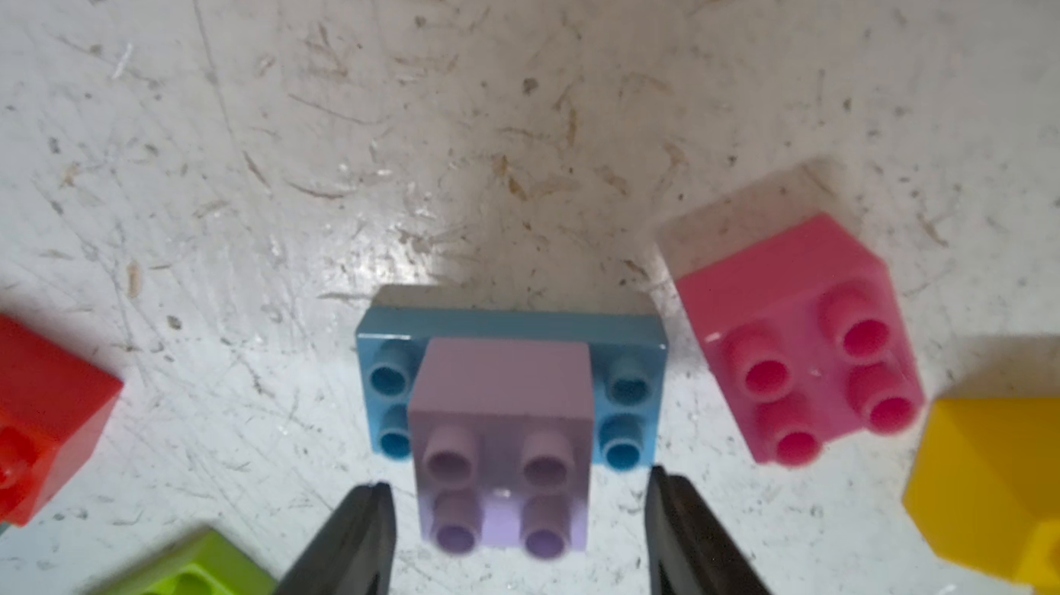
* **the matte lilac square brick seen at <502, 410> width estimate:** 3.1 cm.
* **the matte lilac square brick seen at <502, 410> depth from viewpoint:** 8.7 cm.
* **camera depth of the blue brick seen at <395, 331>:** 10.4 cm.
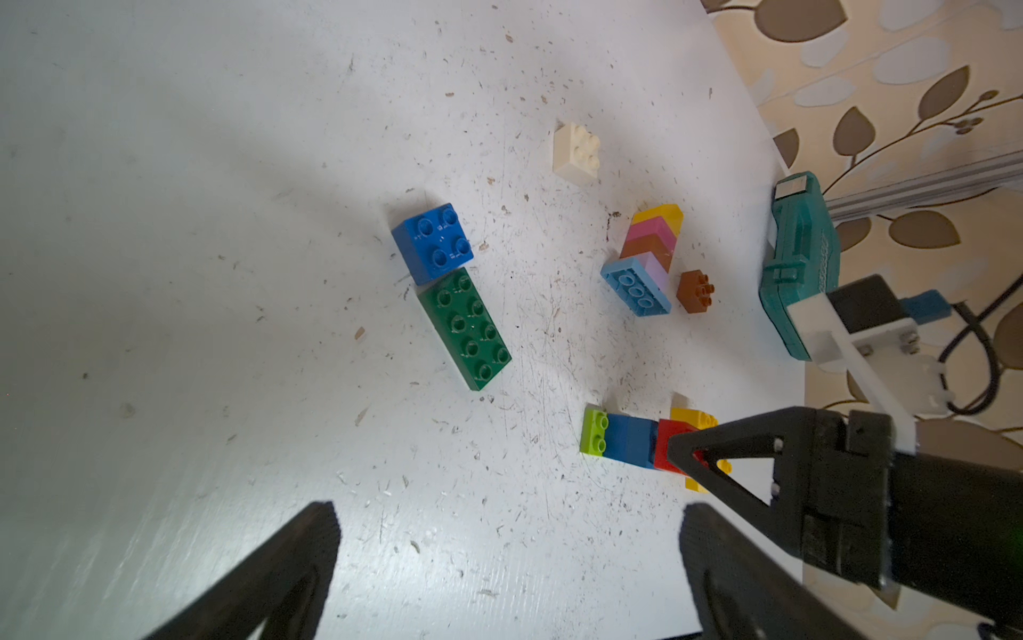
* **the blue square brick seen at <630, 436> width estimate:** 3.8 cm.
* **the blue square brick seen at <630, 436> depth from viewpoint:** 26.4 cm.
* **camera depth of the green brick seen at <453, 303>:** 20.4 cm.
